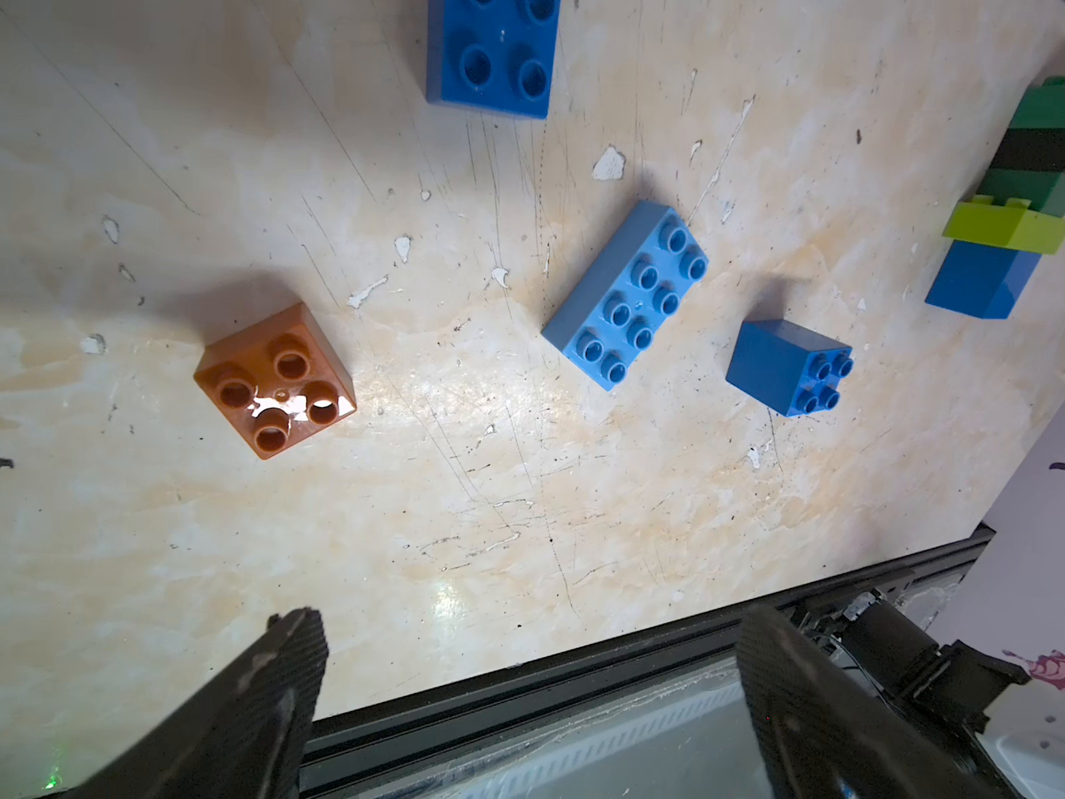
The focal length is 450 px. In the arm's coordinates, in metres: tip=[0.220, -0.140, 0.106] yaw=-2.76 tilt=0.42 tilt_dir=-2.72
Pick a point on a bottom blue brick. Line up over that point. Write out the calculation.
Bottom blue brick: pixel (984, 275)
Spot straight below the gripper: (424, 416)
Offset right in the image: about 0.331 m
Offset up in the image: about 0.025 m
Image right, in the arm's axes = (cos(yaw), sin(yaw)) = (cos(-2.76), sin(-2.76)) = (-0.928, -0.372)
Image up, in the arm's axes = (-sin(yaw), cos(yaw)) = (0.372, -0.928)
Move = offset right * image right + offset up * image up = 0.331 * (-0.928, -0.372) + 0.025 * (0.372, -0.928) = (-0.298, -0.146) m
New position = tip + move = (0.220, -0.140) + (-0.298, -0.146) = (-0.078, -0.286) m
Length of the move = sqrt((-0.298)^2 + (-0.146)^2) = 0.332 m
Lined up before the move (within 0.02 m)? 0.332 >= 0.02, so no
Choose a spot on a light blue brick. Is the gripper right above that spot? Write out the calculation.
Light blue brick: pixel (651, 262)
Spot straight below the gripper: (424, 416)
Offset right in the image: about 0.085 m
Offset up in the image: about 0.052 m
Image right, in the arm's axes = (cos(yaw), sin(yaw)) = (cos(-2.76), sin(-2.76)) = (-0.928, -0.372)
Image up, in the arm's axes = (-sin(yaw), cos(yaw)) = (0.372, -0.928)
Move = offset right * image right + offset up * image up = 0.085 * (-0.928, -0.372) + 0.052 * (0.372, -0.928) = (-0.060, -0.080) m
New position = tip + move = (0.220, -0.140) + (-0.060, -0.080) = (0.160, -0.220) m
Length of the move = sqrt((-0.060)^2 + (-0.080)^2) = 0.100 m
Lined up (within 0.02 m)? 0.100 >= 0.02, so no
